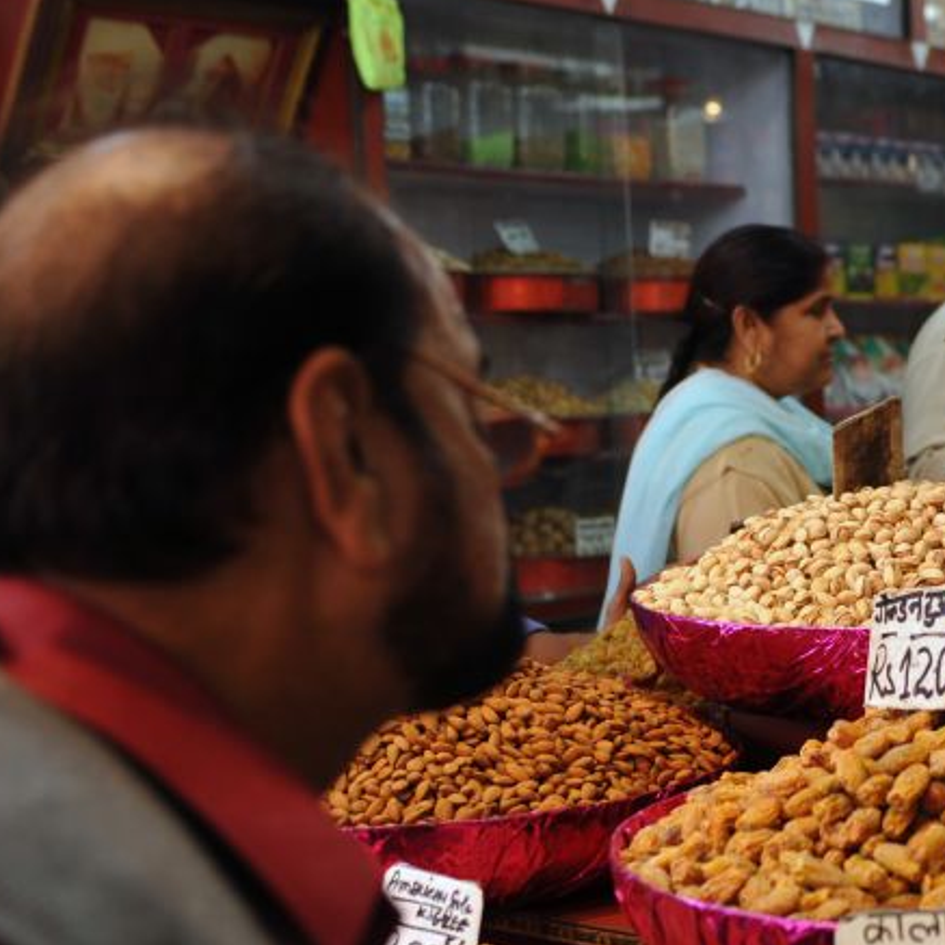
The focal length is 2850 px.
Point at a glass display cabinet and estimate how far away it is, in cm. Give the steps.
Position in the image: (576, 228)
Edge pixels: (576, 617), (582, 16)
Size in the image = √((582 − 576)² + (617 − 16)²) = 601 px
Real size ≈ 100.4 cm
Distance from the camera = focal length × real size / size in the image = 2850 × 100.4 / 601 = 476.1 cm
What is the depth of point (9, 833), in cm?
146.4
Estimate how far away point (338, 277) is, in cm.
159.3
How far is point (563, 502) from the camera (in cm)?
476.1
